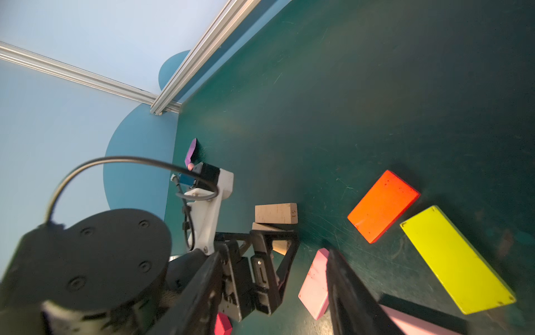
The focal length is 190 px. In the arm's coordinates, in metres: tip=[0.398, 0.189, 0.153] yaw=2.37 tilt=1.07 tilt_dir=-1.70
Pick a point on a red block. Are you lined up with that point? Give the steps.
Red block: at (391, 196)
Where the gripper would land if lowered vertically: (365, 240)
Error right in the image ≈ 0.029 m
Error up in the image ≈ 0.036 m
Image right, in the arm's axes = (cos(yaw), sin(yaw)) = (cos(2.37), sin(2.37)) = (-0.717, 0.697)
Image up, in the arm's axes = (-sin(yaw), cos(yaw)) = (-0.697, -0.717)
Move = error right * image right + error up * image up = 0.029 * (-0.717, 0.697) + 0.036 * (-0.697, -0.717) = (-0.046, -0.006) m
Target = tip + move = (0.398, 0.189) + (-0.046, -0.006) = (0.352, 0.183) m
Length of the move = sqrt((-0.046)^2 + (-0.006)^2) = 0.046 m
Lined up (within 0.02 m)? 0.046 >= 0.02, so no
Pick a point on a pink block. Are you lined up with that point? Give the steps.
Pink block: at (313, 293)
Where the gripper would land if lowered vertically: (365, 240)
Error right in the image ≈ -0.065 m
Error up in the image ≈ -0.055 m
Image right, in the arm's axes = (cos(yaw), sin(yaw)) = (cos(2.37), sin(2.37)) = (-0.717, 0.697)
Image up, in the arm's axes = (-sin(yaw), cos(yaw)) = (-0.697, -0.717)
Move = error right * image right + error up * image up = -0.065 * (-0.717, 0.697) + (-0.055) * (-0.697, -0.717) = (0.085, -0.006) m
Target = tip + move = (0.398, 0.189) + (0.085, -0.006) = (0.483, 0.183) m
Length of the move = sqrt(0.085^2 + (-0.006)^2) = 0.085 m
Lined up (within 0.02 m)? 0.085 >= 0.02, so no
